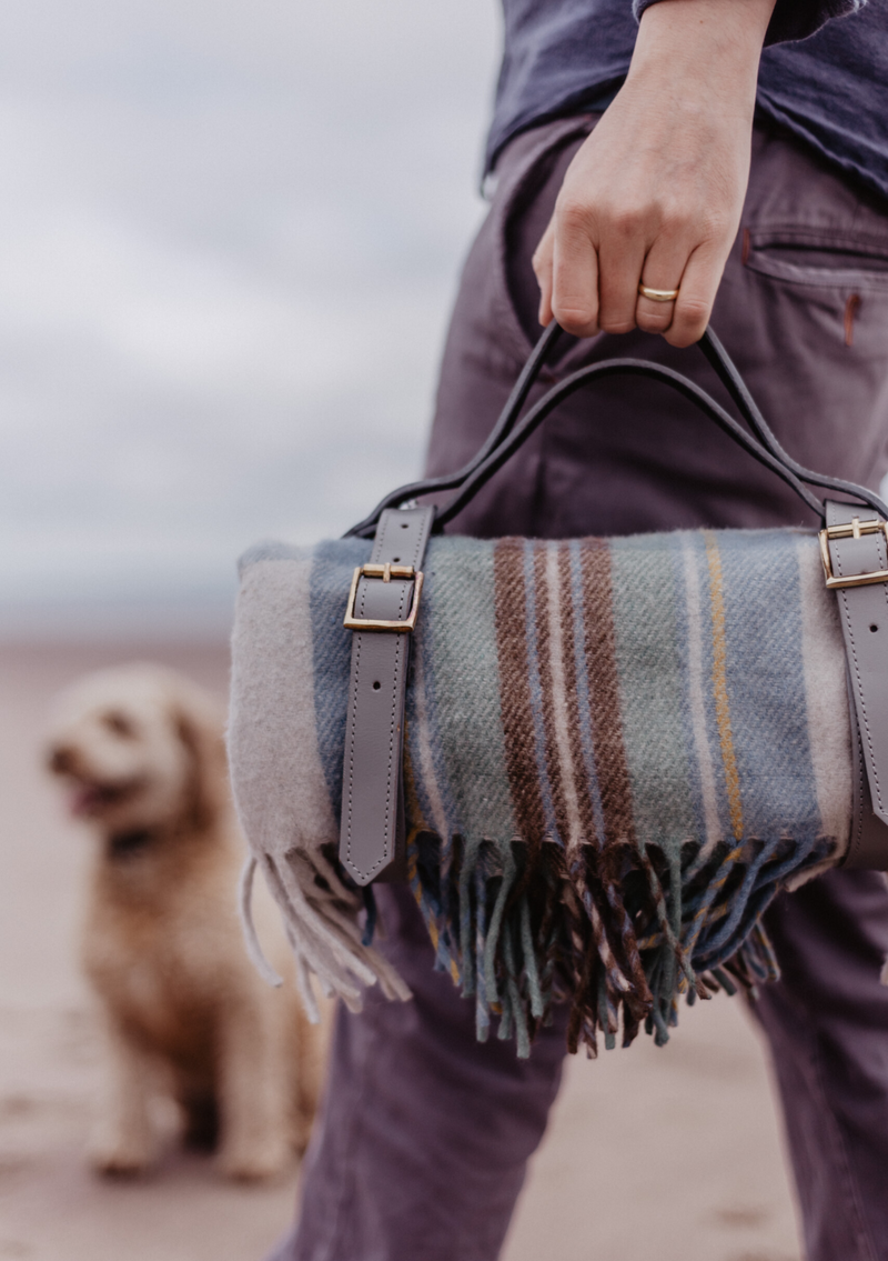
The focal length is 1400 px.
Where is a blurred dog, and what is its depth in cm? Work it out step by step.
Location: (179, 933)
Edge pixels: (119, 669), (235, 1176)
Apparent size = √((235 − 119)² + (1176 − 669)²) = 520 px
Real size ≈ 51.5 cm
Depth = focal length × real size ÷ apparent size = 1400 × 51.5 ÷ 520 = 138.7 cm
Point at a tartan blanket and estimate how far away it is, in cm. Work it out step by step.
Location: (557, 767)
Edge pixels: (234, 782), (849, 752)
Apparent size = √((849 − 234)² + (782 − 752)²) = 616 px
Real size ≈ 29.2 cm
Depth = focal length × real size ÷ apparent size = 1400 × 29.2 ÷ 616 = 66.4 cm
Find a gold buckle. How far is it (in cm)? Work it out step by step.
Location: (385, 578)
Edge pixels: (345, 628), (414, 570)
Apparent size = √((414 − 345)² + (628 − 570)²) = 90 px
Real size ≈ 4.4 cm
Depth = focal length × real size ÷ apparent size = 1400 × 4.4 ÷ 90 = 68.4 cm
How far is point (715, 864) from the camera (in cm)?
65.7
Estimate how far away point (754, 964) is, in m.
0.727
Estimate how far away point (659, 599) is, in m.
0.660
